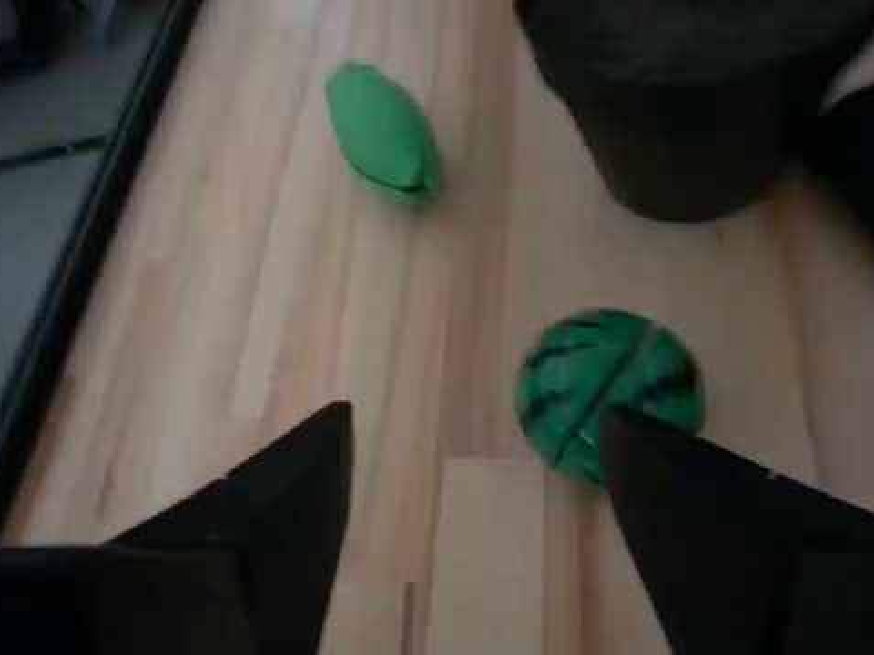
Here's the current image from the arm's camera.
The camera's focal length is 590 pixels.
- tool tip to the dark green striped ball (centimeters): 9.1
